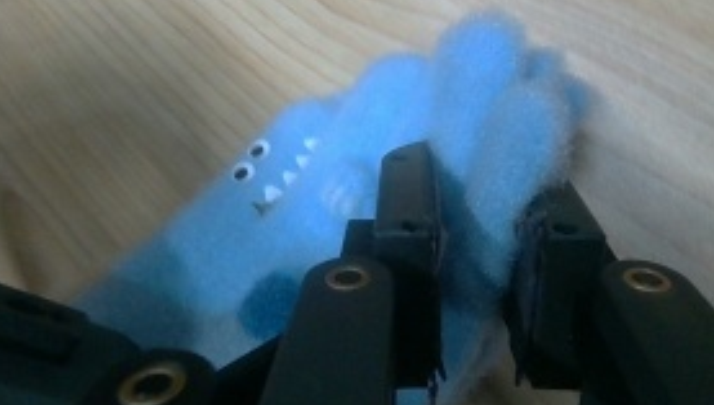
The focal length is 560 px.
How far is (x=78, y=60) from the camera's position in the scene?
0.192m

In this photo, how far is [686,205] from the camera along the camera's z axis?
0.114 meters

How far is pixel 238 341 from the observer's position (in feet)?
0.332

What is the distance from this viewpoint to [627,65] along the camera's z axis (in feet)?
0.421

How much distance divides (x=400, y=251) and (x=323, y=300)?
0.013 metres

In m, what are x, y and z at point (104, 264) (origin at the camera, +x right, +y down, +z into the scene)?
(-0.068, 0.017, 0.161)

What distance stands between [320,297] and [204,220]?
0.176 ft

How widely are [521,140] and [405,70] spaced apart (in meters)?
0.042

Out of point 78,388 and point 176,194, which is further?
point 176,194

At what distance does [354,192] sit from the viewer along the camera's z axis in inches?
4.14

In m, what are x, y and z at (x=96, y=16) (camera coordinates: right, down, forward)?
(-0.089, -0.064, 0.196)

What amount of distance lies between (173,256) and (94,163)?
0.263ft

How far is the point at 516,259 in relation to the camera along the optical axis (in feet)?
0.268

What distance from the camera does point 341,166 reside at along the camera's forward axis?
0.363 ft

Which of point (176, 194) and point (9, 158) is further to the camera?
point (9, 158)

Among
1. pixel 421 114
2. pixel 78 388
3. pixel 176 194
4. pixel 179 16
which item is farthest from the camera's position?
pixel 179 16

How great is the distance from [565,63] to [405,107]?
5.0cm

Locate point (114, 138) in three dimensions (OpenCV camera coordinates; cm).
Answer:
(-7.2, -2.0, 17.5)

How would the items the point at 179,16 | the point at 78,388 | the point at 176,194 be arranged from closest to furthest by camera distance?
the point at 78,388 < the point at 176,194 < the point at 179,16

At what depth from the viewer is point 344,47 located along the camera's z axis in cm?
15.8

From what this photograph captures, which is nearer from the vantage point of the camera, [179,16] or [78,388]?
[78,388]

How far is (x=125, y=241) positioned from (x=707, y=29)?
160 mm

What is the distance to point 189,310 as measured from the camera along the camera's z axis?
0.343 ft
